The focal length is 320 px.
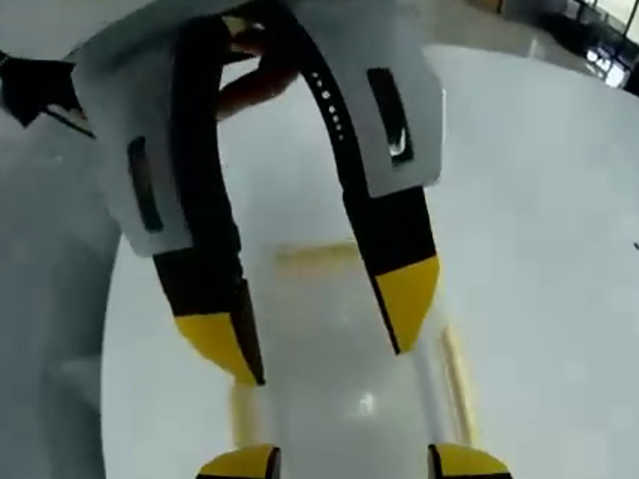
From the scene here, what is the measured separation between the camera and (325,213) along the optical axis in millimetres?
286

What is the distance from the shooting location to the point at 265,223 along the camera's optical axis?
0.942 feet

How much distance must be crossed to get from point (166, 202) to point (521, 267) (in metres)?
0.270

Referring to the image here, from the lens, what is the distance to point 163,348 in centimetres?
22.9

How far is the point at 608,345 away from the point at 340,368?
246 mm

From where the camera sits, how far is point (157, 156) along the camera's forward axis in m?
0.077

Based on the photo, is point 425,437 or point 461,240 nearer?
point 425,437

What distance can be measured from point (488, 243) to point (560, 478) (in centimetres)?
21.2

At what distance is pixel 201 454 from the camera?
179 millimetres

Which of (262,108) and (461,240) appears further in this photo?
(262,108)

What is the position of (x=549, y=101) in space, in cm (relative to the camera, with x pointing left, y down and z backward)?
(-38.5, -26.7, -41.0)

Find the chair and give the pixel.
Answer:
(17, 362)

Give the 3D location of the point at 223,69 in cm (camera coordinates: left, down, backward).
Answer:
(18.1, -32.3, -51.5)

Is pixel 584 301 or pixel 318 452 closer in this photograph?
pixel 318 452

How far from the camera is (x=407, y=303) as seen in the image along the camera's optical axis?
0.098 m

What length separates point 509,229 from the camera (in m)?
0.261

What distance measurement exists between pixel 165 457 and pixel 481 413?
0.786 ft

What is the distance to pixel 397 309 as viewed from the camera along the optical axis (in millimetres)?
99
